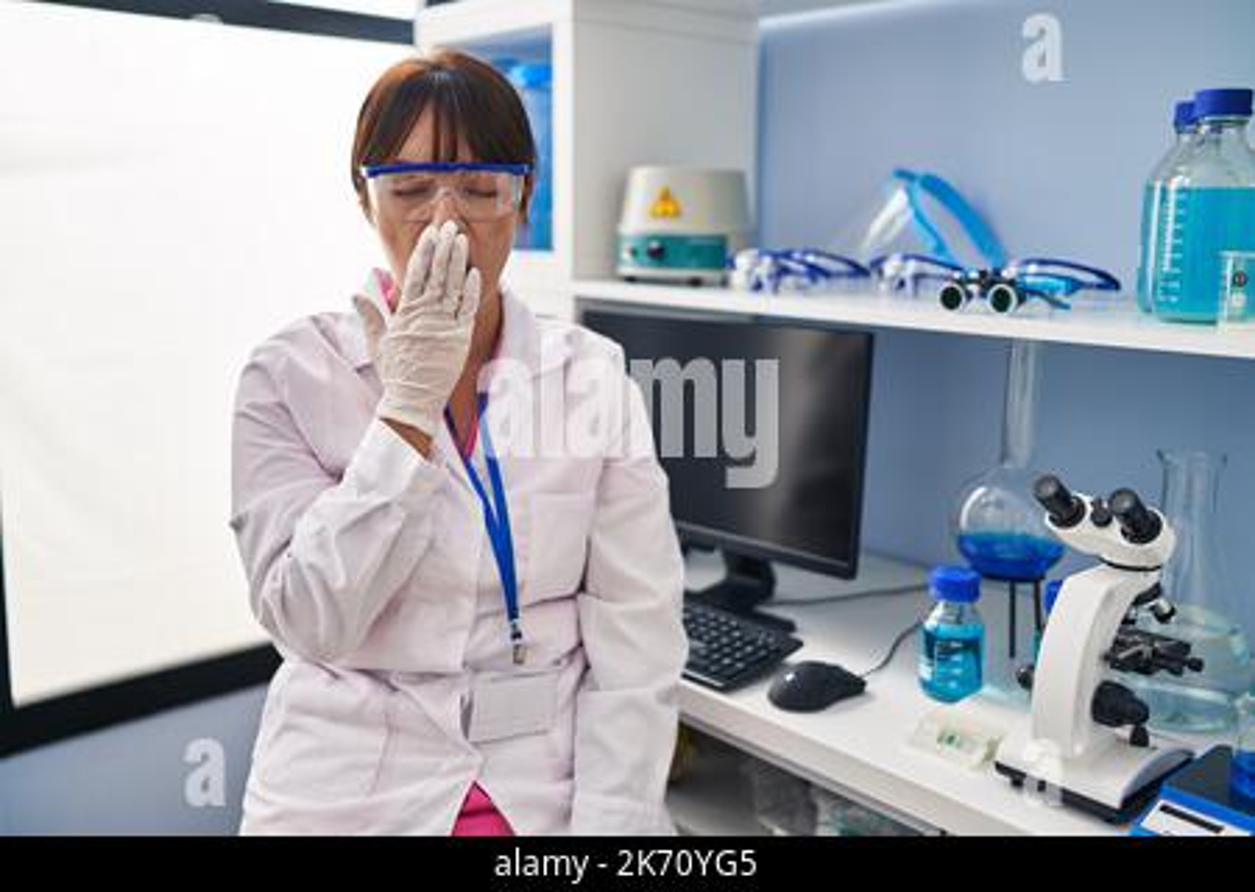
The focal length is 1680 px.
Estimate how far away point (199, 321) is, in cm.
235.2
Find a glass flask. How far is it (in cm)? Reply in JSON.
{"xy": [1010, 522], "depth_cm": 201.7}
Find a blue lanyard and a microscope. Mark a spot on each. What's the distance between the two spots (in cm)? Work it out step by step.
Blue lanyard: pixel (495, 525), depth ~ 175.4 cm
Microscope: pixel (1086, 653), depth ~ 168.7 cm
Difference across the image ~ 61.1 cm
Depth difference = 175.4 - 168.7 = 6.7 cm
Distance = sqrt(difference across the image**2 + depth difference**2) = sqrt(61.1**2 + 6.7**2) = 61.5 cm
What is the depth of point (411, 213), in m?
1.714
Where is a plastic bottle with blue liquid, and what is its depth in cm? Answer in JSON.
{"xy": [1155, 199], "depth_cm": 179.3}
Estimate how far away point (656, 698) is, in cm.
181.0
